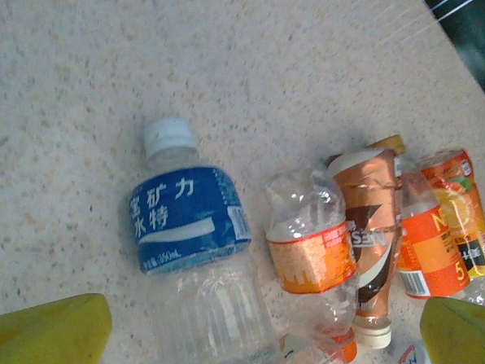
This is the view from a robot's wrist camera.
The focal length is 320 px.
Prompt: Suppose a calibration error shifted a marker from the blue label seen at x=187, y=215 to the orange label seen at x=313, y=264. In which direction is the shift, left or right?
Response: right

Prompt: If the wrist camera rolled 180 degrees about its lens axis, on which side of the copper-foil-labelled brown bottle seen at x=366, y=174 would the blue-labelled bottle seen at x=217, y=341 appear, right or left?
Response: right

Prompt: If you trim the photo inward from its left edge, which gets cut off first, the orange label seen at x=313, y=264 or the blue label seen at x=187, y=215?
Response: the blue label

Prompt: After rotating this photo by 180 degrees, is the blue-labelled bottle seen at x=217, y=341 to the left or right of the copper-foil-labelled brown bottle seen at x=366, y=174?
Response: right

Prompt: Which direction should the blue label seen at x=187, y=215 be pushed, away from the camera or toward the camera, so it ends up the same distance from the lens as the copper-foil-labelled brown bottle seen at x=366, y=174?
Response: away from the camera

